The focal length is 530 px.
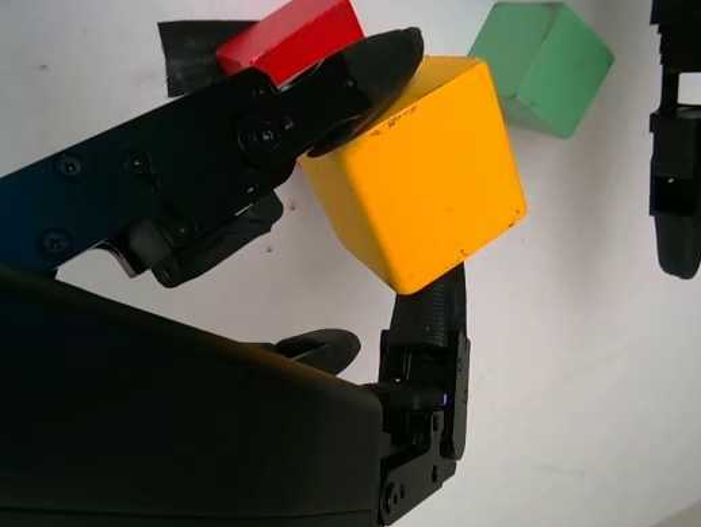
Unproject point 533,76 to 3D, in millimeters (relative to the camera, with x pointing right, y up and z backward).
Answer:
(84, 86, -246)

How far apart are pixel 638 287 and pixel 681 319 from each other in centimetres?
9.3

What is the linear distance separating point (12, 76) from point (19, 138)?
0.076 ft

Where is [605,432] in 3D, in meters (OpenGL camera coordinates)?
(0.248, -0.165, -0.523)

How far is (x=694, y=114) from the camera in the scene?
24.1 cm

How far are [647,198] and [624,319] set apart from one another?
11.1cm

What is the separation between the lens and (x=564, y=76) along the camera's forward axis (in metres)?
0.253

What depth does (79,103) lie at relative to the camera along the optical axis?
0.207 m

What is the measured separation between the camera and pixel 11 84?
0.194 metres

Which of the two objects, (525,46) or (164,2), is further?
(525,46)

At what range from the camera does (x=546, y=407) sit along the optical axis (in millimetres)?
458

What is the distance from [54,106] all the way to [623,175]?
35.5 centimetres

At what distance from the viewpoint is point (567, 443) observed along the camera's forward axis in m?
0.499

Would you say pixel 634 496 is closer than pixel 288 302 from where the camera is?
No

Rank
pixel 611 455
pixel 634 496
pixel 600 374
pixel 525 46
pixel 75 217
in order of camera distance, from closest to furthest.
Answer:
pixel 75 217
pixel 525 46
pixel 600 374
pixel 611 455
pixel 634 496

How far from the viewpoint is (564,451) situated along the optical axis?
0.503m

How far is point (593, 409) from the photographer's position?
19.47 inches

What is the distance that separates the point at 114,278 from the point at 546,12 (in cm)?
23.4

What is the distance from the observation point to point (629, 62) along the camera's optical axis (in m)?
0.338

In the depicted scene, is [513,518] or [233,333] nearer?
[233,333]

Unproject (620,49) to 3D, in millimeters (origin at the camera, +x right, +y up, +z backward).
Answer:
(166, 132, -329)

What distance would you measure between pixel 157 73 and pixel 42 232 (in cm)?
16.8

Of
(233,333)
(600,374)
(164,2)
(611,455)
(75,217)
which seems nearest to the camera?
(75,217)
